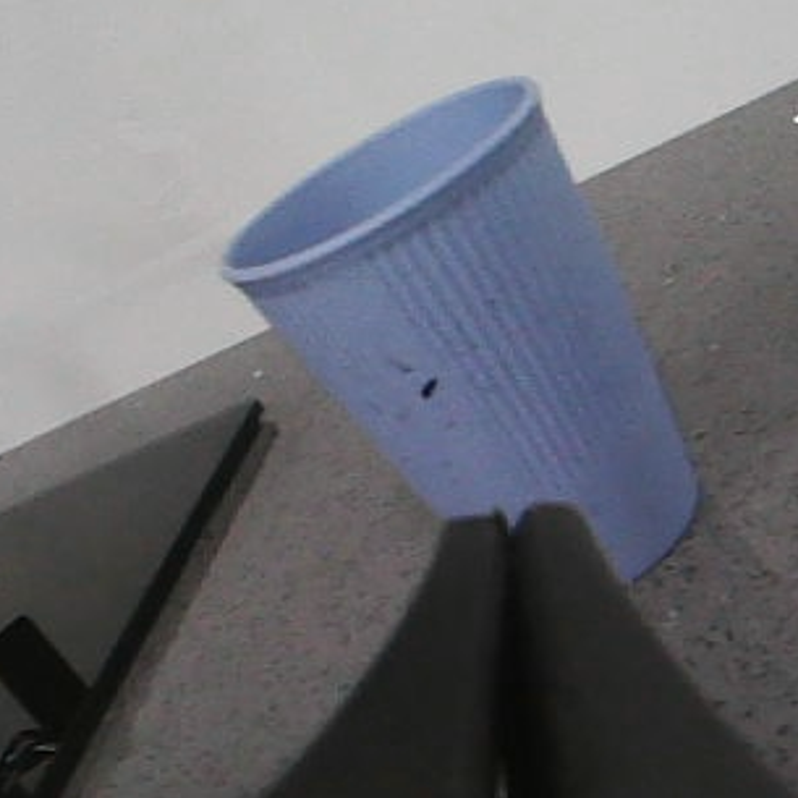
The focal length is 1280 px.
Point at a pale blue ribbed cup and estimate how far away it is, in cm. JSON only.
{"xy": [438, 273], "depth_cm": 25.7}
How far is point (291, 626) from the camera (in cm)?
36.0
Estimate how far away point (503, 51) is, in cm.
56.4
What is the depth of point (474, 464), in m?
0.278
